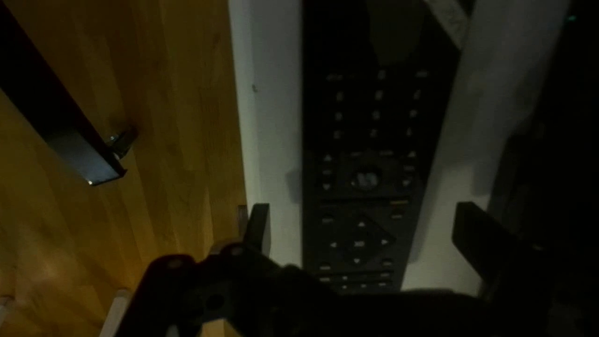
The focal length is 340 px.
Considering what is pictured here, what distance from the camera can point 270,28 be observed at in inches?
4.94

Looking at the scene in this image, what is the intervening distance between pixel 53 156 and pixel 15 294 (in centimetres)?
57.9

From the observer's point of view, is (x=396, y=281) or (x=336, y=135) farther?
(x=396, y=281)

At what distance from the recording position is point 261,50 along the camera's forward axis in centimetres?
13.1

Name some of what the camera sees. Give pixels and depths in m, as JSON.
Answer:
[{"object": "remote", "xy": [370, 150], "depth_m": 0.149}]

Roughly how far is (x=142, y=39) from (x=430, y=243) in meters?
0.708

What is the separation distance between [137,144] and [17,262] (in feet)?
1.922

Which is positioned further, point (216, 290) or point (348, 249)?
point (348, 249)

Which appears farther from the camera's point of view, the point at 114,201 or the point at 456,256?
the point at 114,201

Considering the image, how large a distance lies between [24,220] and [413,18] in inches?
45.06

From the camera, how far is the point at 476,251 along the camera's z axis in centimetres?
14.2

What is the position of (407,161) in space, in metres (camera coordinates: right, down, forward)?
(0.047, -0.004, 0.154)

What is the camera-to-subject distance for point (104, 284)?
1.085 metres

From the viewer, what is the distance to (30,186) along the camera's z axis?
2.856ft

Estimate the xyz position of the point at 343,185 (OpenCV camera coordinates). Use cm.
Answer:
(1.9, 0.7, 15.9)

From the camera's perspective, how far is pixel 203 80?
74.6cm

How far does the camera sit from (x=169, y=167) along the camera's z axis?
2.828ft

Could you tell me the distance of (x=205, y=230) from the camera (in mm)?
985
